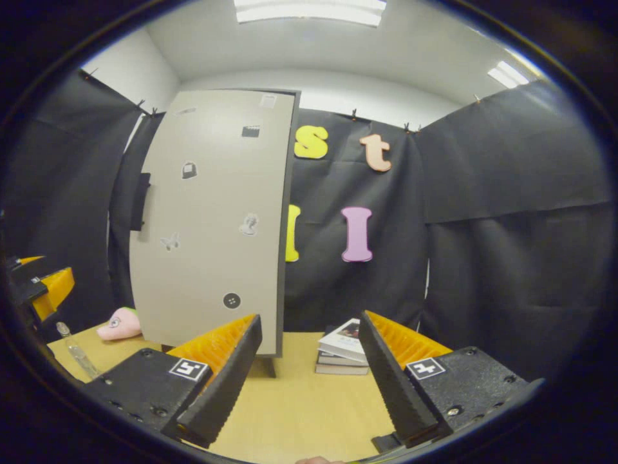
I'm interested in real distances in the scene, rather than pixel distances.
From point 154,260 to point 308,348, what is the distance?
0.629 m

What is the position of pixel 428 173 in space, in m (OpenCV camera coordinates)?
(0.668, -0.373, 0.976)

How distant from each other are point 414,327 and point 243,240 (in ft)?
3.482

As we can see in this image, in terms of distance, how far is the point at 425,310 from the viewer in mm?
895

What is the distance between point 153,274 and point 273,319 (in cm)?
29.0

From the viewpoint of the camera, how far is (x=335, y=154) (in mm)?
1028

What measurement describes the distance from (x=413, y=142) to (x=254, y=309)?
1.312 metres

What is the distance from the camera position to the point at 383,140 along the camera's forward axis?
3.491ft

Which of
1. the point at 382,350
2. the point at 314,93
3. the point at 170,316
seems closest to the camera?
the point at 382,350

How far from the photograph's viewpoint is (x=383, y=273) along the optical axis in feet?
3.132

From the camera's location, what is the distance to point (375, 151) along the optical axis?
1.039 meters

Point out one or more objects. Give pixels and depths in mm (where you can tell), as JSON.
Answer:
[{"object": "slim bottle", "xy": [76, 351]}, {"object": "cabinet", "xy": [214, 225], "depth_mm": 377}]

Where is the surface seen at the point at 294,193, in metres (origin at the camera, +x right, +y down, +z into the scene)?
(-0.068, -0.209, 0.958)

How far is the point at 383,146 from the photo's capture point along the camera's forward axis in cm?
104.9

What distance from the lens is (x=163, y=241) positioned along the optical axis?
1.109 feet

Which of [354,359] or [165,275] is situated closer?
[165,275]

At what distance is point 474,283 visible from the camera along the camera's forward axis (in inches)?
26.42

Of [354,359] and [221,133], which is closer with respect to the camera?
[221,133]
